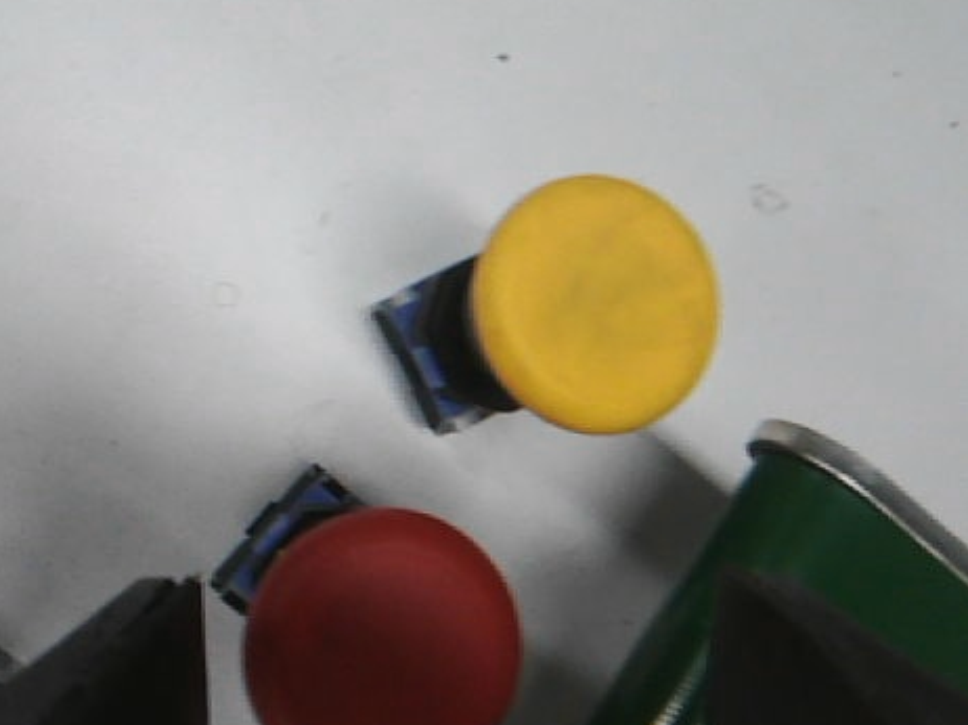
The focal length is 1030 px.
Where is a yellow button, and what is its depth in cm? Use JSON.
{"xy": [594, 288], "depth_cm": 15.0}
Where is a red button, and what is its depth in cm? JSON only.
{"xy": [384, 642], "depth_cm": 14.0}
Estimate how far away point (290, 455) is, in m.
0.213
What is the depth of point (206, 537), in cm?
20.8
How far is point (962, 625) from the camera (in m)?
0.170
